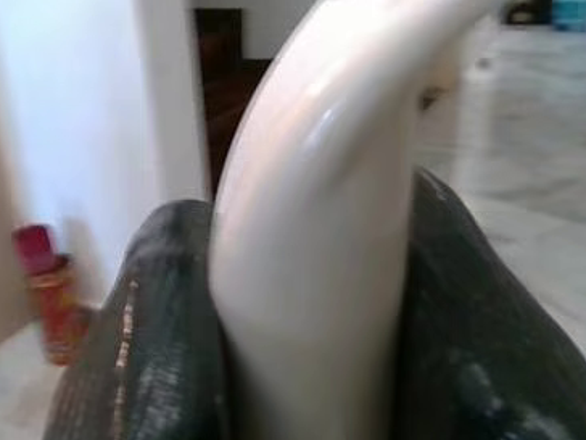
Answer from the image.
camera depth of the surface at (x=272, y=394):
6.7 cm.
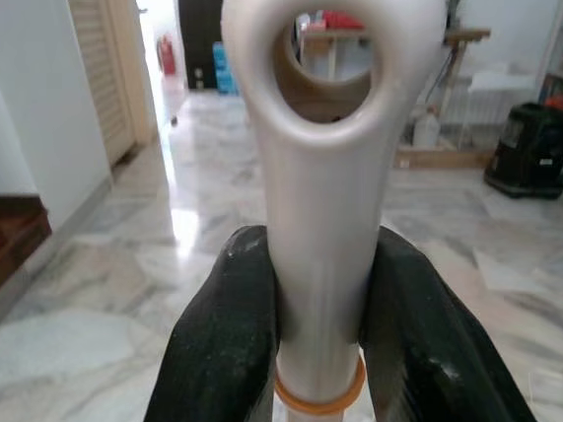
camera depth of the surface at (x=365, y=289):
7.9 cm.
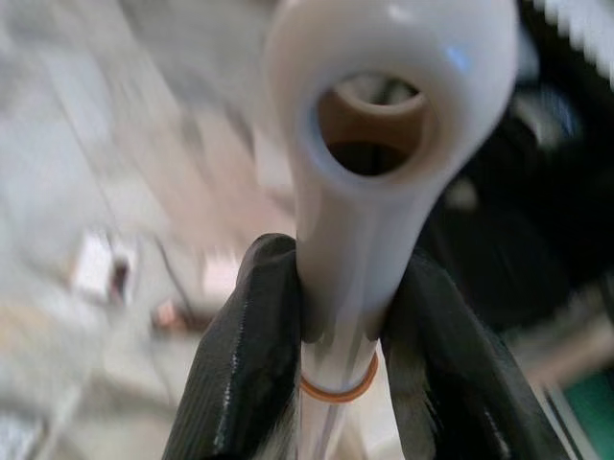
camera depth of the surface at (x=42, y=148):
87.9 cm.
